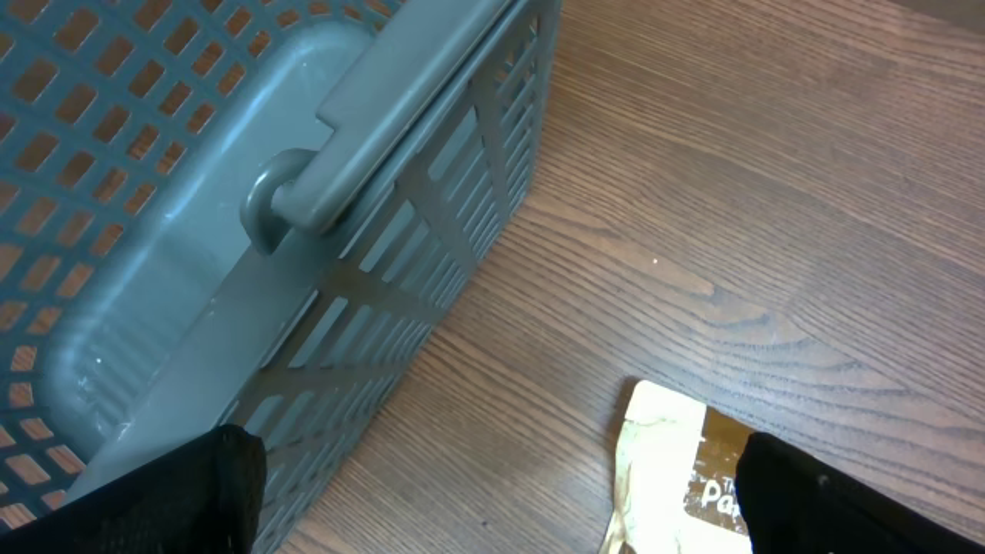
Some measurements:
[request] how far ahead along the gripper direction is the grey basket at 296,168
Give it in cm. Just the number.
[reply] 1.6
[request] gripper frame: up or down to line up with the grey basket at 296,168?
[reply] up
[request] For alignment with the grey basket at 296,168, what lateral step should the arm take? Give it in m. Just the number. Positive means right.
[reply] -0.034
